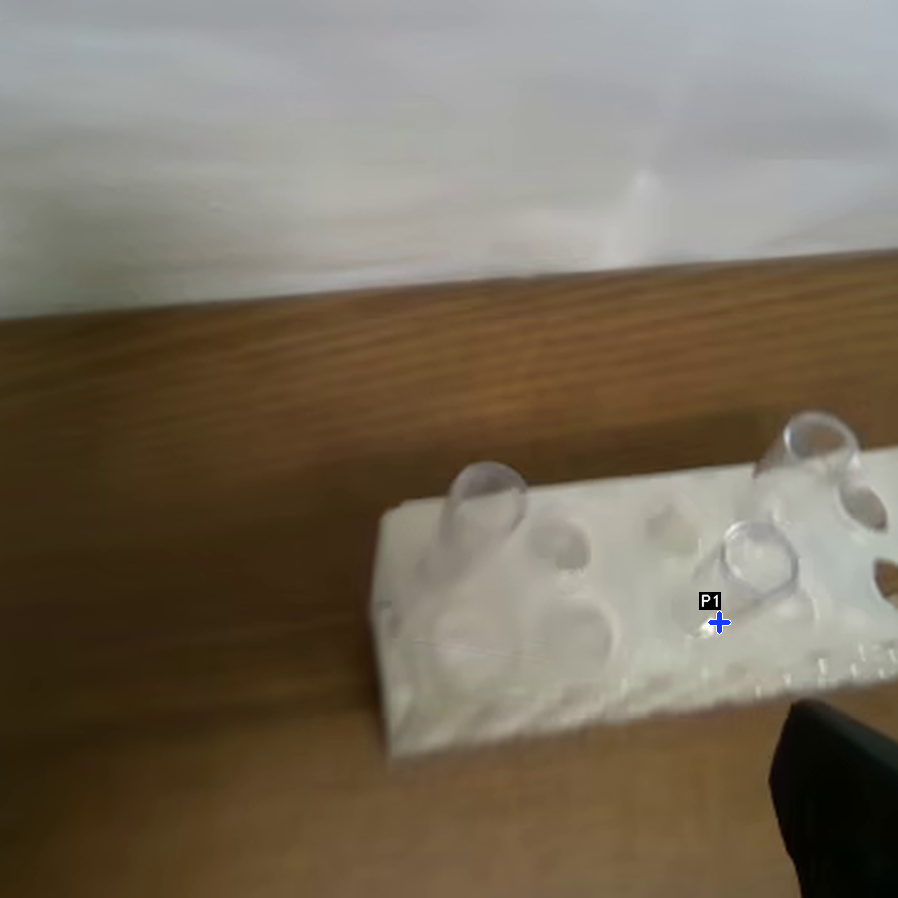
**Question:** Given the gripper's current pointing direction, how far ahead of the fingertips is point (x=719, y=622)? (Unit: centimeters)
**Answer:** 10.0 centimetres

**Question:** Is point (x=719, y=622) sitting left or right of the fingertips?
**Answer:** Right

